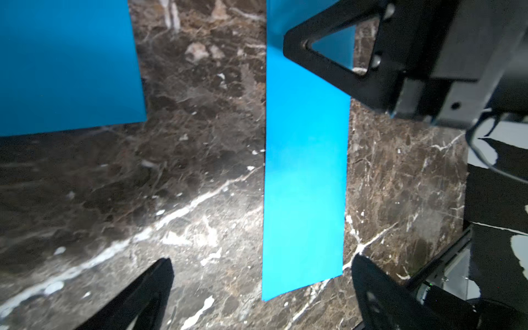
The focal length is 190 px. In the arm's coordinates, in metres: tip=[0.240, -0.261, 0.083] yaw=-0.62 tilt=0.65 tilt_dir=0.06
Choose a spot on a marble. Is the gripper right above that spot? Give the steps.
Marble: pixel (116, 197)
Going straight down, the gripper lands at: (218, 219)
Offset right in the picture ≈ -0.067 m
Offset up in the picture ≈ 0.026 m
Picture right, in the arm's axes = (cos(yaw), sin(yaw)) = (cos(-0.62), sin(-0.62)) = (0.814, -0.581)
Picture up, in the arm's axes = (-sin(yaw), cos(yaw)) = (0.581, 0.814)
Move = offset right × picture right + offset up × picture up = -0.067 × (0.814, -0.581) + 0.026 × (0.581, 0.814) = (-0.039, 0.060) m
Goal = tip + move = (0.240, -0.261) + (-0.039, 0.060) = (0.201, -0.201) m
Distance to move = √((-0.039)² + 0.060²) = 0.072 m
Lined up (within 0.02 m)? 0.072 ≥ 0.02, so no
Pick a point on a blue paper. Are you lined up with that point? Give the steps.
Blue paper: pixel (307, 107)
Going straight down, the gripper lands at: (218, 219)
Offset right in the picture ≈ 0.093 m
Offset up in the picture ≈ 0.093 m
Picture right, in the arm's axes = (cos(yaw), sin(yaw)) = (cos(-0.62), sin(-0.62)) = (0.814, -0.581)
Picture up, in the arm's axes = (-sin(yaw), cos(yaw)) = (0.581, 0.814)
Move = offset right × picture right + offset up × picture up = 0.093 × (0.814, -0.581) + 0.093 × (0.581, 0.814) = (0.130, 0.022) m
Goal = tip + move = (0.240, -0.261) + (0.130, 0.022) = (0.370, -0.239) m
Distance to move = √(0.130² + 0.022²) = 0.132 m
Lined up (within 0.02 m)? 0.132 ≥ 0.02, so no
